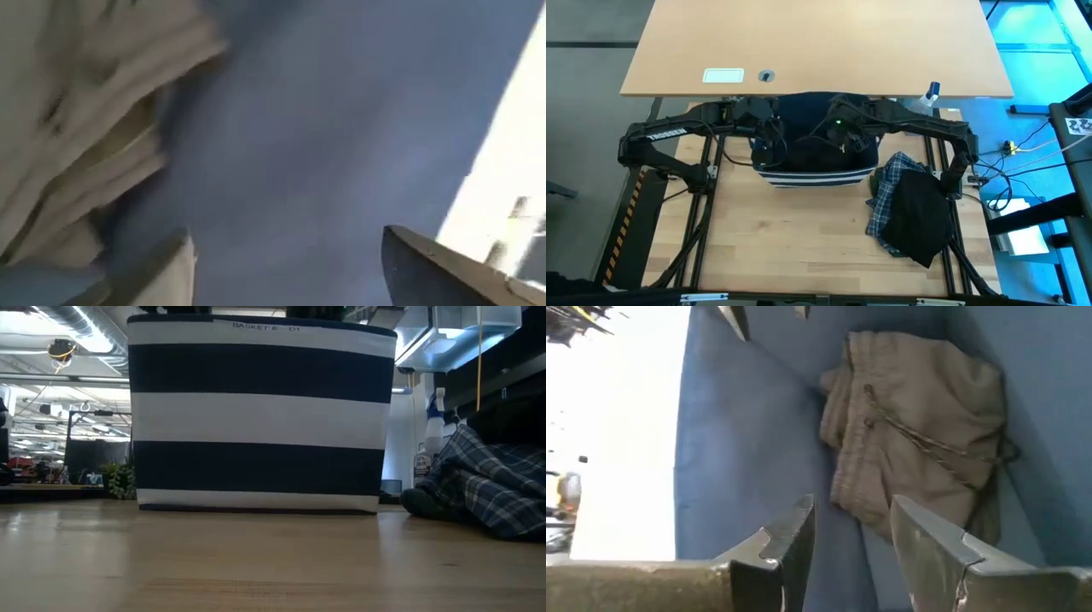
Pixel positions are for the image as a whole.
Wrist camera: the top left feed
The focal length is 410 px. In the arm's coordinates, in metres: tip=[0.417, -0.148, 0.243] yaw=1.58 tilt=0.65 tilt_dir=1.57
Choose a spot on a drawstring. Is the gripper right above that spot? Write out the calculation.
Drawstring: pixel (10, 119)
Going straight down, the gripper lands at: (92, 132)
Gap right in the image: about -0.040 m
Gap up in the image: about 0.012 m
Image right, in the arm's axes = (cos(yaw), sin(yaw)) = (cos(1.58), sin(1.58)) = (-0.009, 1.000)
Image up, in the arm's axes = (-sin(yaw), cos(yaw)) = (-1.000, -0.009)
Move = gap right * image right + gap up * image up = -0.040 * (-0.009, 1.000) + 0.012 * (-1.000, -0.009) = (-0.012, -0.040) m
Target = tip + move = (0.417, -0.148) + (-0.012, -0.040) = (0.405, -0.188) m
Length of the move = sqrt((-0.012)^2 + (-0.040)^2) = 0.042 m
Lined up (within 0.02 m)? 0.042 >= 0.02, so no
